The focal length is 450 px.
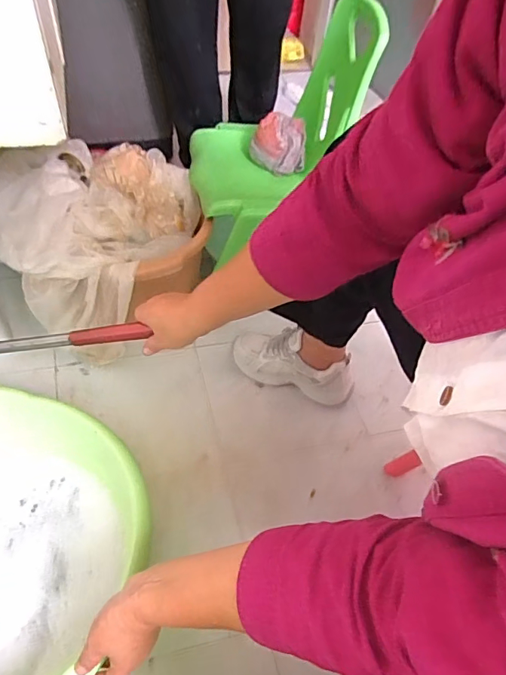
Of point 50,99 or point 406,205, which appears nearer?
point 406,205

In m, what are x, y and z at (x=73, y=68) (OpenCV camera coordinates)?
(-0.473, -0.666, 1.351)

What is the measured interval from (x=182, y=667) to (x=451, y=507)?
1.706 ft

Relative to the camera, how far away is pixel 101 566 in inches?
23.02

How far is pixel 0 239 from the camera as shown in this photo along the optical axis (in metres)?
0.849

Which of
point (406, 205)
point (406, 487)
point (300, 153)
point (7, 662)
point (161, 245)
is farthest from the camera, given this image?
point (300, 153)

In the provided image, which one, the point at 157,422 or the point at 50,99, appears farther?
the point at 157,422

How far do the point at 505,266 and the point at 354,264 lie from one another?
210 mm

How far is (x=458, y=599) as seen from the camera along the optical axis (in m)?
0.200

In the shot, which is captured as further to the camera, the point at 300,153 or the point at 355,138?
the point at 300,153

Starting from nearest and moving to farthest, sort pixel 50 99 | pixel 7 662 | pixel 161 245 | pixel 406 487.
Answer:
pixel 7 662 < pixel 50 99 < pixel 406 487 < pixel 161 245

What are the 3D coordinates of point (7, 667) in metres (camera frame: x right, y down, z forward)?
(-0.310, 0.415, 0.475)

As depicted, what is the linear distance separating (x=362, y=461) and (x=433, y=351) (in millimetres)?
570

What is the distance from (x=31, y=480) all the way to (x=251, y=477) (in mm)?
376

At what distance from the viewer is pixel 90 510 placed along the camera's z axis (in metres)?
0.658

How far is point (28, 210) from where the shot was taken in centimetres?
84.7

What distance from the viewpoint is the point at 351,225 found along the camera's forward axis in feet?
1.329

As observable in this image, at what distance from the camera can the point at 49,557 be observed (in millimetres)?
596

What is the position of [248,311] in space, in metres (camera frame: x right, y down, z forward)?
(-0.007, -0.020, 0.552)

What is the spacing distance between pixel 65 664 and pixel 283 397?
606 millimetres

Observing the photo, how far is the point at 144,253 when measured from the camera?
2.855 feet

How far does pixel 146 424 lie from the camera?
85.1 centimetres

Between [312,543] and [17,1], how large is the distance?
0.671 metres
